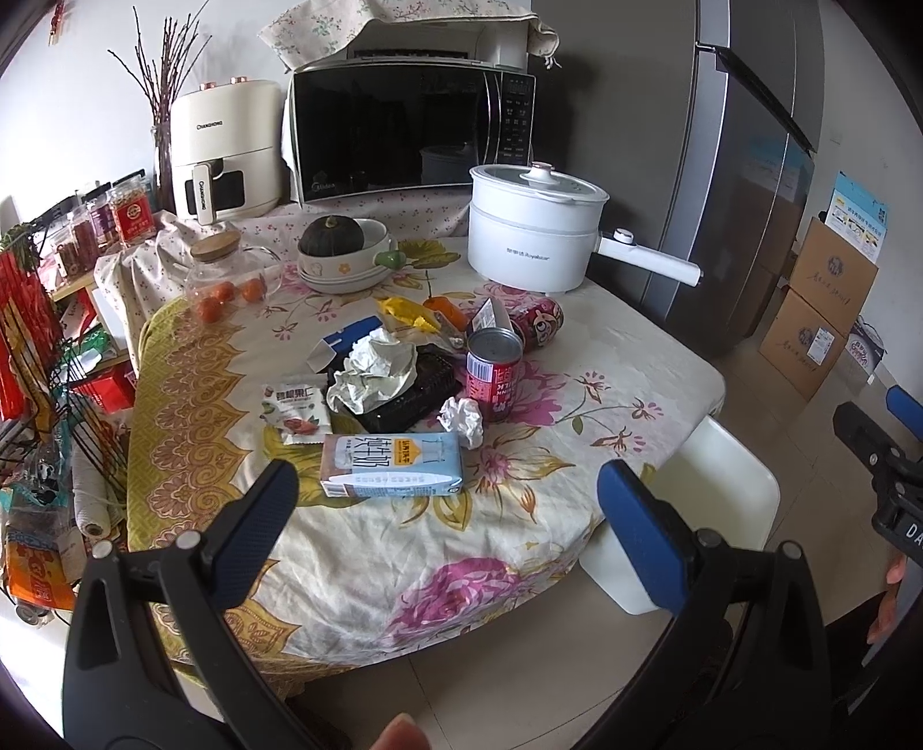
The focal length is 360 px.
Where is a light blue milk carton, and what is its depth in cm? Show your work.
Pixel: (393, 466)
Endpoints: (320, 467), (462, 464)
Size in pixels = √((462 - 320)² + (467 - 464)²) = 142 px
Real size ≈ 11.8 cm
Distance from the camera = focal length · real size / size in pixels = 360 · 11.8 / 142 = 29.9 cm
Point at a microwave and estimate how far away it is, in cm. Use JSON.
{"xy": [404, 132], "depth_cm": 52.1}
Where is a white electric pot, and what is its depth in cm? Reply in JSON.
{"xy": [534, 228], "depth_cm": 47.6}
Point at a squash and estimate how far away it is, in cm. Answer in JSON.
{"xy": [331, 236], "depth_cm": 48.8}
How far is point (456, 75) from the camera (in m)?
0.469
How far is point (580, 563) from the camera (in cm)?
50.3
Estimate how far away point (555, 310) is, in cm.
45.0
